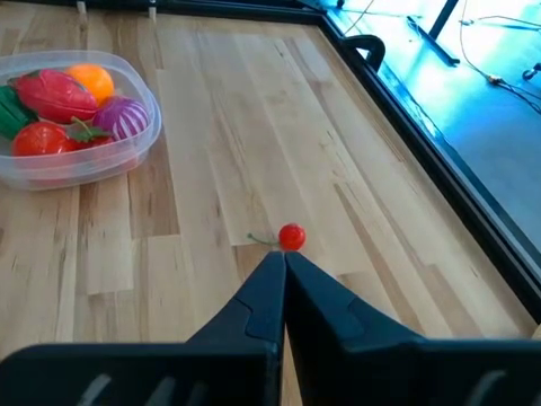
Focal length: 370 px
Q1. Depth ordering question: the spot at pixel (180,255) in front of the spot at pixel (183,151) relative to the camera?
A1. Yep

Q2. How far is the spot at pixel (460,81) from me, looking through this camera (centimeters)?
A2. 309 centimeters

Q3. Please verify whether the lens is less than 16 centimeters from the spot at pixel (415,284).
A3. Nope

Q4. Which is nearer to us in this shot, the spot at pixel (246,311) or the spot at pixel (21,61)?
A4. The spot at pixel (246,311)

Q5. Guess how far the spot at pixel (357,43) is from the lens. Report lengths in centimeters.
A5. 66 centimeters

